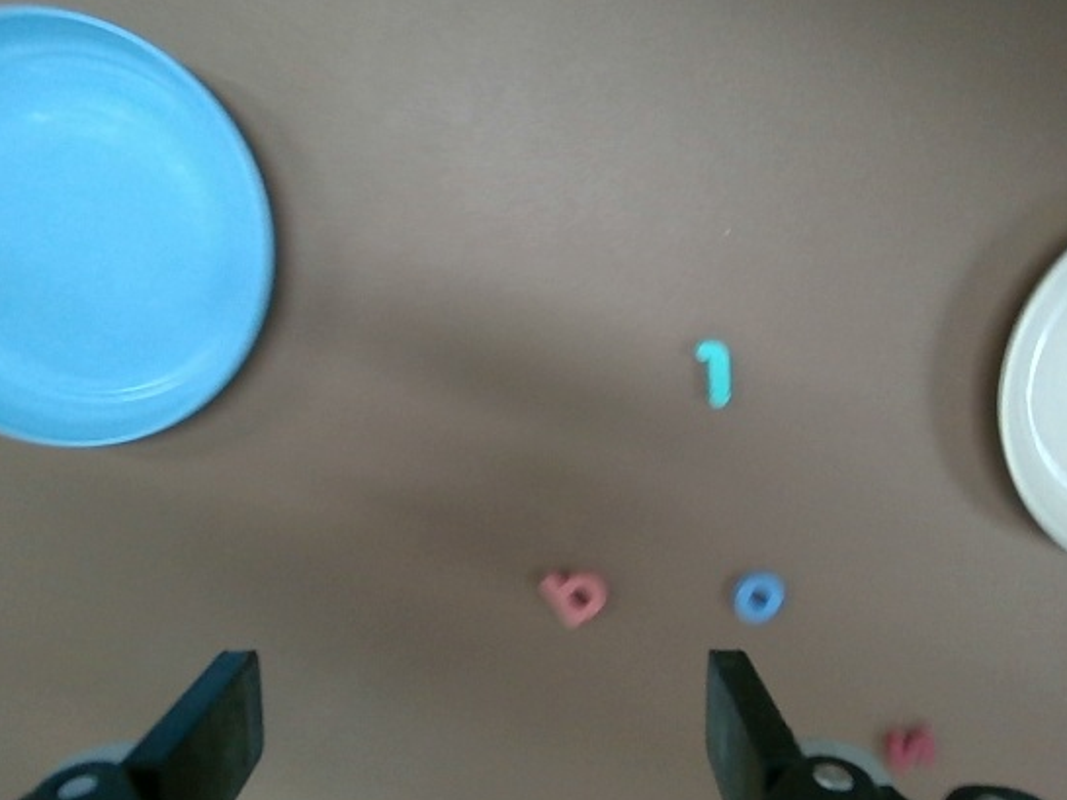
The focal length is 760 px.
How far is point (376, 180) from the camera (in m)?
0.367
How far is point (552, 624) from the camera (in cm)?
41.1
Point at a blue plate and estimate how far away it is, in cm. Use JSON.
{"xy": [79, 225], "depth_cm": 36.5}
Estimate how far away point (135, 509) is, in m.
0.397
